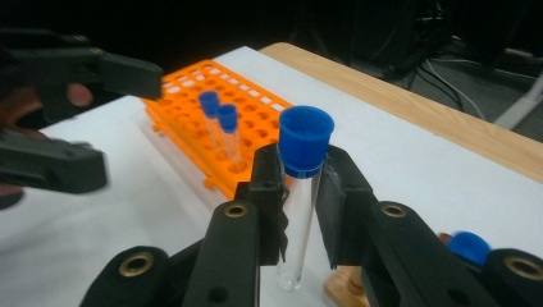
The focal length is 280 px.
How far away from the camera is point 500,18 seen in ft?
4.241

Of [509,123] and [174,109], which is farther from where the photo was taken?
[509,123]

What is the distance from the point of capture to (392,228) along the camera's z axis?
62mm

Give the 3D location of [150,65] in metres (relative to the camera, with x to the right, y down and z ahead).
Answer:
(-0.082, -0.060, 0.189)

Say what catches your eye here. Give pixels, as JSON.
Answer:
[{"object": "clear test tube", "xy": [295, 224]}]

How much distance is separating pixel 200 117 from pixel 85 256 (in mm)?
180

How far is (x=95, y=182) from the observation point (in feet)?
0.400

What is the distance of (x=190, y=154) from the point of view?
1.051 feet

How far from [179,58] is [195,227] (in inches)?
39.72

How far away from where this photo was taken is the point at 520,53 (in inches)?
66.01

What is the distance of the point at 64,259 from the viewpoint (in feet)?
0.852

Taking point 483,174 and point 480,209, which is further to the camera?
point 483,174

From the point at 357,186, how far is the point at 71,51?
7.61 inches

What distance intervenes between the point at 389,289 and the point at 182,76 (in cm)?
40.3

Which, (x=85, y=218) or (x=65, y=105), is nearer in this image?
(x=65, y=105)

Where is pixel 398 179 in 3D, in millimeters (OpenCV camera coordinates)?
(136, 28, 295)

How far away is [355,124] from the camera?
366mm

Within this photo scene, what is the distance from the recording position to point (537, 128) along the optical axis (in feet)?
3.972
